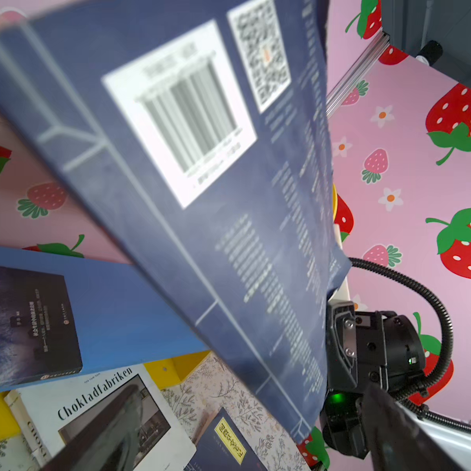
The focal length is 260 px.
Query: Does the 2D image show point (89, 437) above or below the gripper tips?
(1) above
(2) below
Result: (2)
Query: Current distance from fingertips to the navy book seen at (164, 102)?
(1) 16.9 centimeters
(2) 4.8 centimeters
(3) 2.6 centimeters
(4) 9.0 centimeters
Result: (4)
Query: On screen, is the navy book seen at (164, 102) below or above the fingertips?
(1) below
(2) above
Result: (2)
